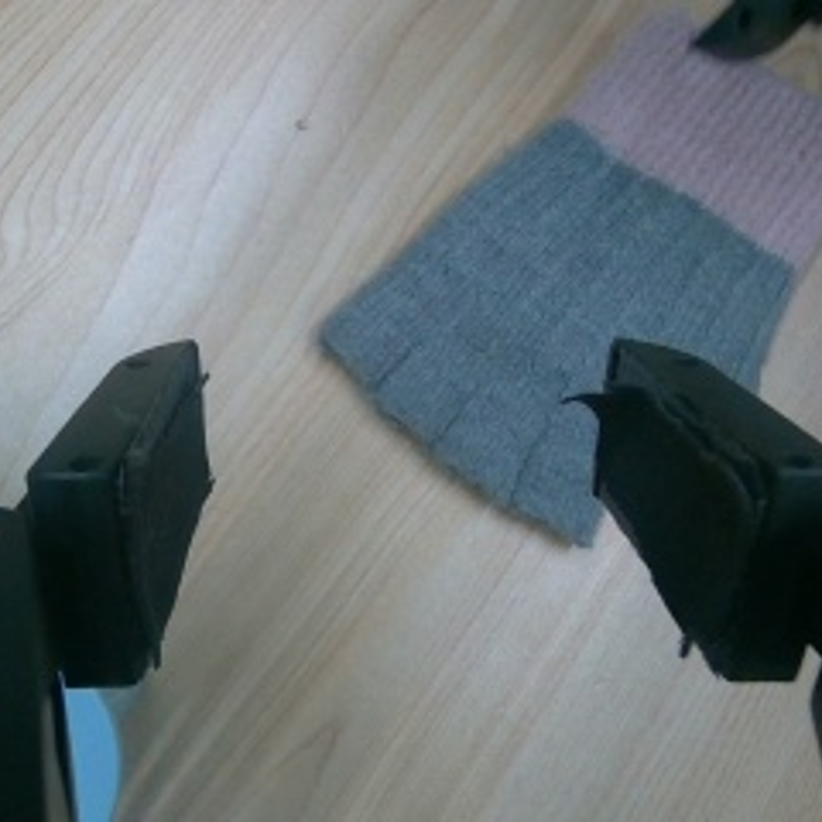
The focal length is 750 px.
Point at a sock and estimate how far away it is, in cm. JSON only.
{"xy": [642, 227], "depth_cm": 21.1}
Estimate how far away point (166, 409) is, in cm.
9.1
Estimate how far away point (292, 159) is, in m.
0.225
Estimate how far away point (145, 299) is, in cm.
21.2
